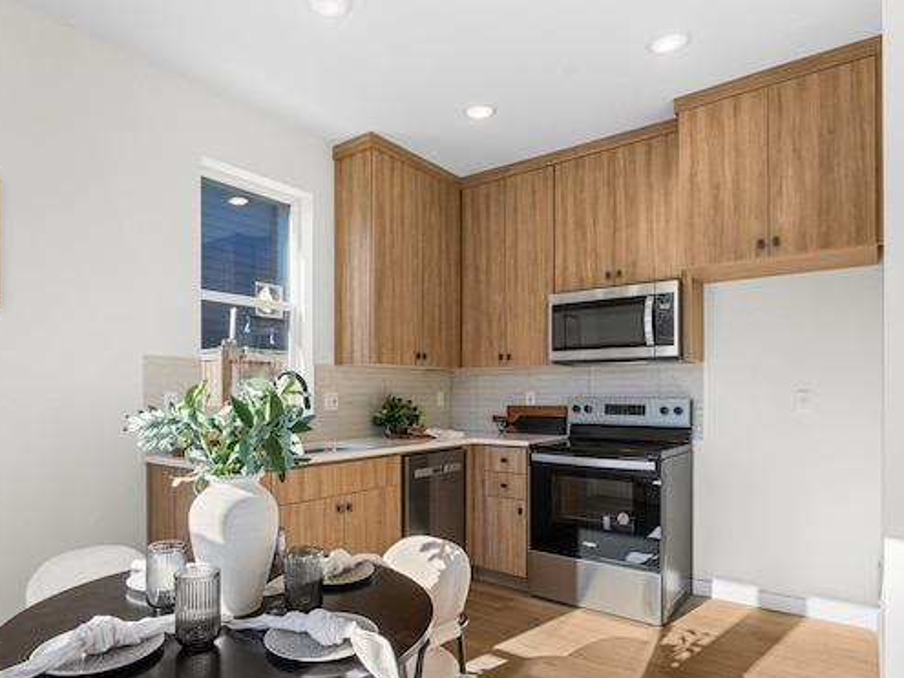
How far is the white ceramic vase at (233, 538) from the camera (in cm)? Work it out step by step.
Opposite edges: (231, 476), (231, 618)
True size ~ 30.1 cm
Apparent size = 618 - 476 = 142 px
Focal length ~ 600 px
Distance from the camera = focal length * true size / apparent size = 600 * 30.1 / 142 = 127.2 cm
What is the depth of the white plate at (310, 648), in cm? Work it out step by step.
Opposite edges: (269, 653), (377, 629)
True size ~ 20.6 cm
Apparent size = sqrt((377 - 269)**2 + (653 - 629)**2) = 111 px
Distance from the camera = focal length * true size / apparent size = 600 * 20.6 / 111 = 111.4 cm
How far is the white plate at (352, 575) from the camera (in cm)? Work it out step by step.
Opposite edges: (324, 589), (375, 567)
True size ~ 13.9 cm
Apparent size = sqrt((375 - 324)**2 + (589 - 567)**2) = 56 px
Distance from the camera = focal length * true size / apparent size = 600 * 13.9 / 56 = 148.9 cm
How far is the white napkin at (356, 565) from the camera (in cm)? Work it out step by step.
Opposite edges: (322, 563), (381, 563)
True size ~ 15.3 cm
Apparent size = 381 - 322 = 59 px
Distance from the camera = focal length * true size / apparent size = 600 * 15.3 / 59 = 155.6 cm
